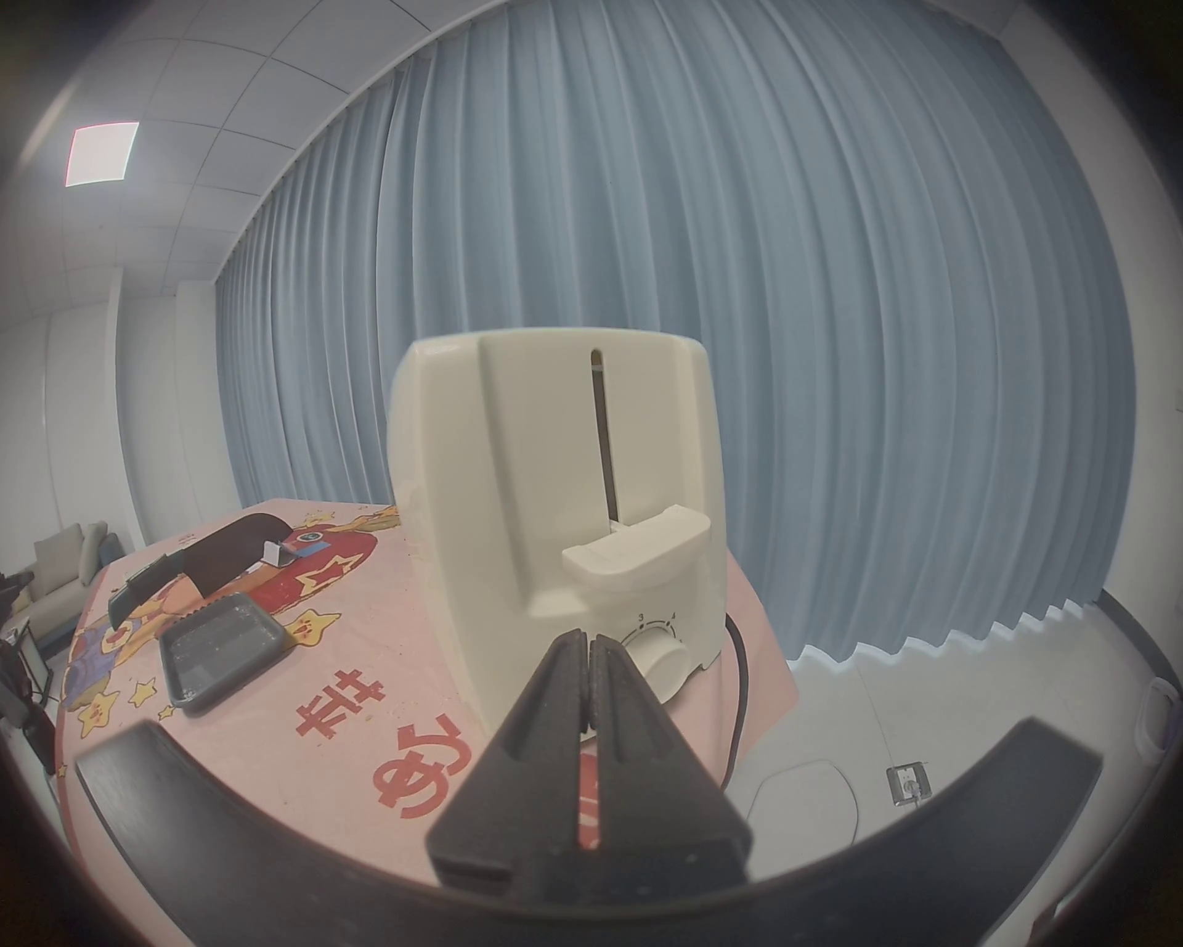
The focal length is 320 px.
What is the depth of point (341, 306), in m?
1.117
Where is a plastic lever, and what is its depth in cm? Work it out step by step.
Location: (636, 555)
Edge pixels: (630, 525), (652, 586)
Apparent span = √((652 − 630)² + (586 − 525)²) = 65 px
Actual span ≈ 2.1 cm
Distance = focal length × actual span / apparent span = 320 × 2.1 / 65 = 10.3 cm
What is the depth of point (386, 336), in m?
1.044
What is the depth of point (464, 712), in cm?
12.7
